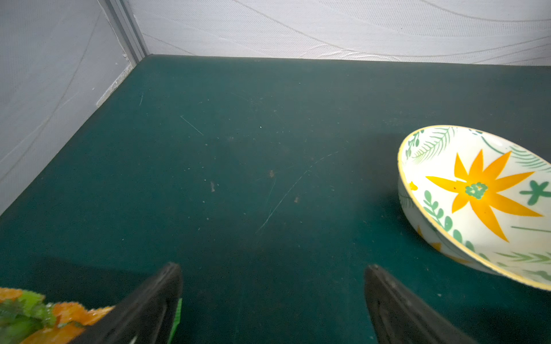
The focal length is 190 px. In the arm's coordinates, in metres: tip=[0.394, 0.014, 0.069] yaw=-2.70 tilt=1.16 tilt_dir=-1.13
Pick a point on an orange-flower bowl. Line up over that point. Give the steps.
Orange-flower bowl: at (475, 188)
Spot straight below the gripper: (272, 296)
Error right in the picture ≈ 0.186 m
Error up in the picture ≈ 0.076 m
Picture right, in the arm's axes = (cos(yaw), sin(yaw)) = (cos(-2.70), sin(-2.70)) = (-0.904, -0.427)
Picture up, in the arm's axes = (-sin(yaw), cos(yaw)) = (0.427, -0.904)
Move = error right · picture right + error up · picture up = 0.186 · (-0.904, -0.427) + 0.076 · (0.427, -0.904) = (-0.136, -0.148) m
Target = tip + move = (0.394, 0.014) + (-0.136, -0.148) = (0.258, -0.134) m
Length of the move = √((-0.136)² + (-0.148)²) = 0.201 m
Lined up to begin with (within 0.02 m)? 0.201 ≥ 0.02, so no
